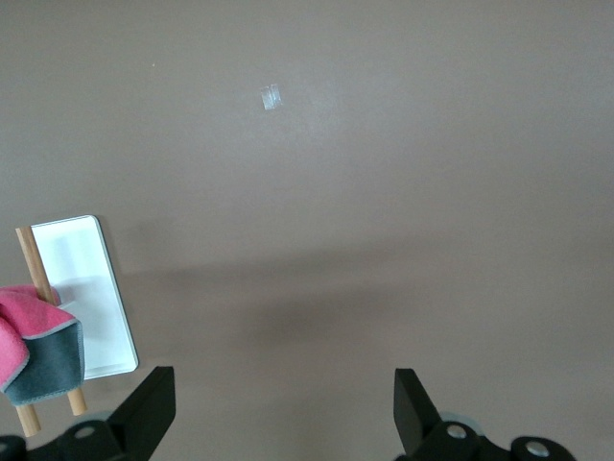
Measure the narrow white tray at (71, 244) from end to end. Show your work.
Actual size ≈ 24.2 cm
Edges: (63, 220), (108, 374)
Apparent size = √((108 − 63)² + (374 − 220)²) = 160 px
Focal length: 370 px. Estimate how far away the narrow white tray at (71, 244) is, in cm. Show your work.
Distance from the camera = focal length × actual size / apparent size = 370 × 24.2 / 160 = 56.0 cm
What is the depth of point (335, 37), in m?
0.491
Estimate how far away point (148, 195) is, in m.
0.524
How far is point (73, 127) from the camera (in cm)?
51.0
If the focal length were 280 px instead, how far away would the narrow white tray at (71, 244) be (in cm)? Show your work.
Distance from the camera = focal length × actual size / apparent size = 280 × 24.2 / 160 = 42.4 cm
